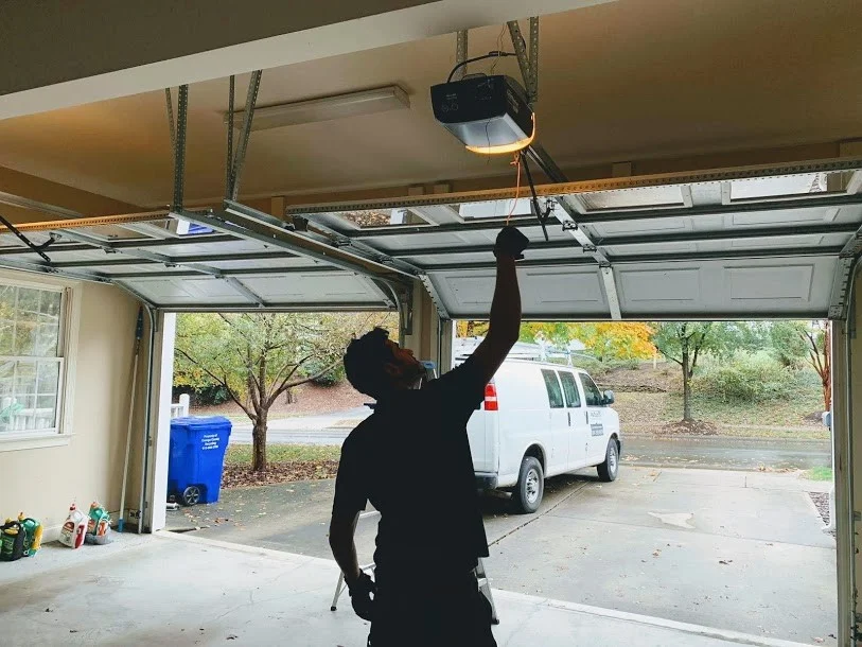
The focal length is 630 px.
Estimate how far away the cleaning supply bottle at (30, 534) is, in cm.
569.1
